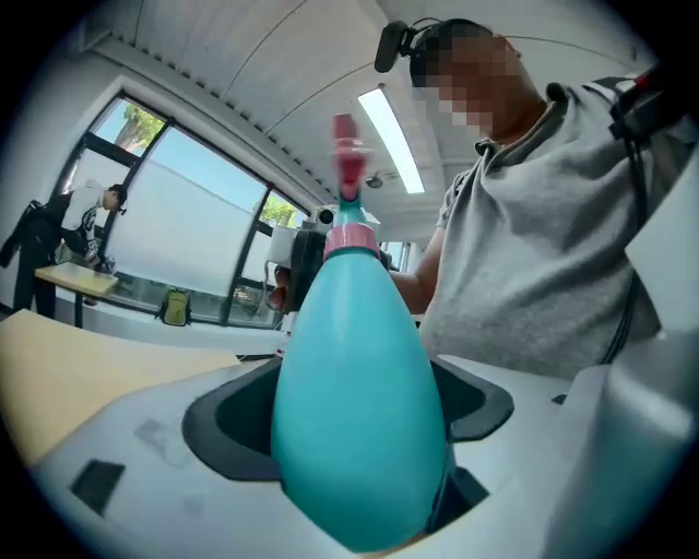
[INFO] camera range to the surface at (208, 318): 171.9 cm.
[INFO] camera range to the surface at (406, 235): 298.0 cm.
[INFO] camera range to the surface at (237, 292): 204.6 cm.
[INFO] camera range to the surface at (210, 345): 153.8 cm.
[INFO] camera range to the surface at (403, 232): 304.1 cm.
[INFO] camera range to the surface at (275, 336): 227.2 cm.
